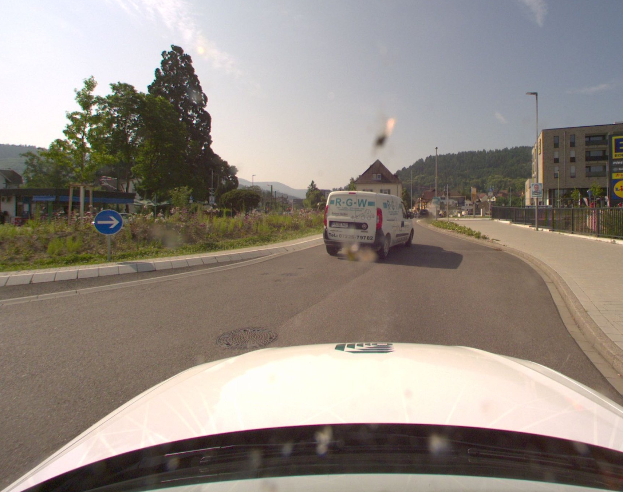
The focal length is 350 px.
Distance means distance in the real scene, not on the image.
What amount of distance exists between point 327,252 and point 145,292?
4.72 metres

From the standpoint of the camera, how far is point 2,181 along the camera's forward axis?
8253 centimetres

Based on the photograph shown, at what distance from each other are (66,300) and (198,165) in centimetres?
5765

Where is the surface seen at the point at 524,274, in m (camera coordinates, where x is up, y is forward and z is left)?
(-0.65, 7.44, -4.80)

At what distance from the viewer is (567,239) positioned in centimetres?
1292

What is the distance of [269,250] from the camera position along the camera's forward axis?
1067cm

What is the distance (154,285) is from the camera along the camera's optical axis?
291 inches

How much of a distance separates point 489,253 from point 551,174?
70.6 metres

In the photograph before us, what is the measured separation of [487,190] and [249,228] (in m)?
25.3

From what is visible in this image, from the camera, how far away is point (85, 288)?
7.23 metres

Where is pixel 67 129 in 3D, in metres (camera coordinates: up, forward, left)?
(4.71, 15.26, 9.64)

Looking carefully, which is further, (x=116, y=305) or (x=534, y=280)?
(x=534, y=280)

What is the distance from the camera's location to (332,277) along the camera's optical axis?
24.6 feet

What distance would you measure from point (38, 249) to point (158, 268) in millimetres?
5000

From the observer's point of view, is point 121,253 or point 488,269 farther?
point 121,253

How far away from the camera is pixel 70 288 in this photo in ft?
23.9

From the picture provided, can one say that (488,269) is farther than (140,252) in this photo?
No

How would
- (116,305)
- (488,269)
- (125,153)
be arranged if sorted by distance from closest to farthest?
(116,305) < (488,269) < (125,153)

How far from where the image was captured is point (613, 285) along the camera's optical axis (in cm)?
554

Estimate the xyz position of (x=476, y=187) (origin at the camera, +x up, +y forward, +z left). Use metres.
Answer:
(10.68, 61.91, -31.14)

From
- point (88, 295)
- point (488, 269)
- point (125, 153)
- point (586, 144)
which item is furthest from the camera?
point (586, 144)

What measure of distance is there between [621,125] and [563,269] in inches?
3035

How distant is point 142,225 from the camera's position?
13150 millimetres
